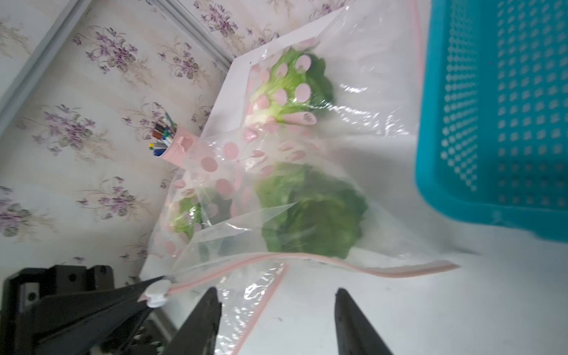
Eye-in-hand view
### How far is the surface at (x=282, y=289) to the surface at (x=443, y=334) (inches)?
About 7.6 in.

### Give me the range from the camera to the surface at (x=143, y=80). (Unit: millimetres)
About 661 mm.

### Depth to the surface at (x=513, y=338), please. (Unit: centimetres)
About 20.0 cm.

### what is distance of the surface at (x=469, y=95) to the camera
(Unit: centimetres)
About 24.8 cm.

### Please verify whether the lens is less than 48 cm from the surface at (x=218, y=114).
Nope.

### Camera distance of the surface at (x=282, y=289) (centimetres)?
About 34.6 cm.

